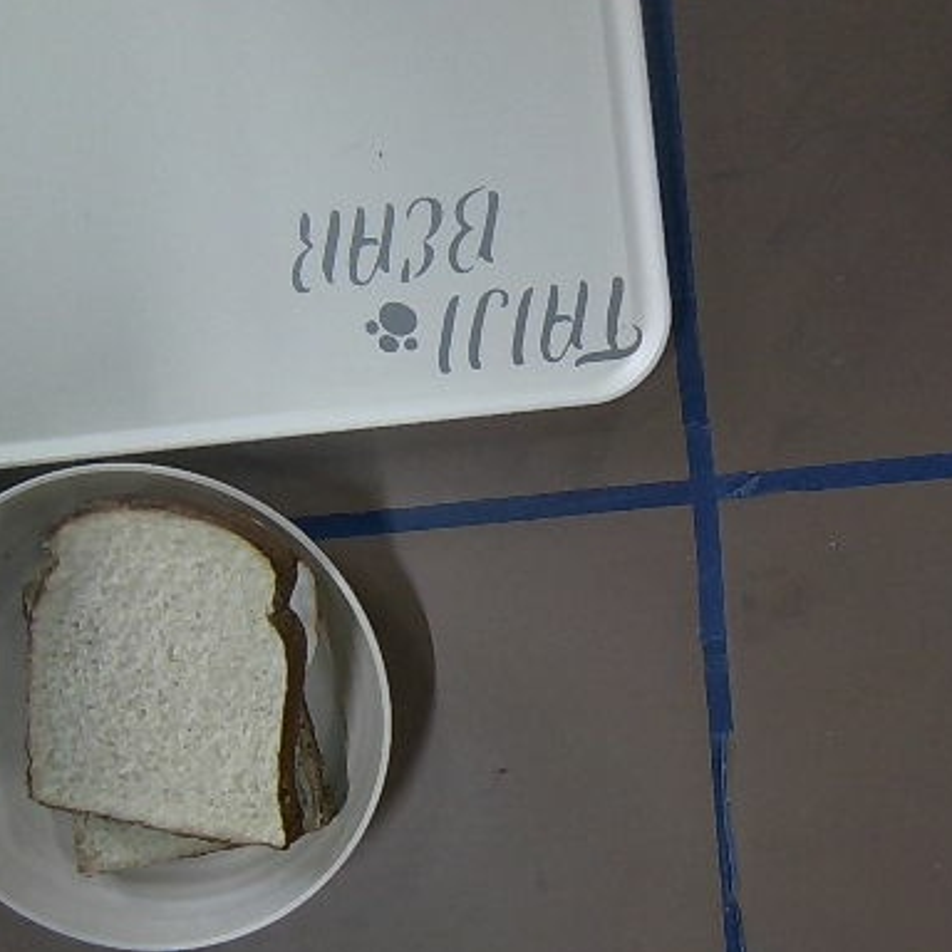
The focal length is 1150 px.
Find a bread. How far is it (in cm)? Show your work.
Location: (167, 665)
Edges: (28, 695), (306, 662)
Span in pixels = √((306 - 28)² + (695 - 662)²) = 280 px
True span ≈ 11.1 cm
Distance = focal length · true span / span in pixels = 1150 · 11.1 / 280 = 45.6 cm
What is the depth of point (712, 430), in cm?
45.7
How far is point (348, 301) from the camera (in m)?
0.45
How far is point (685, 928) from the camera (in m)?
0.49
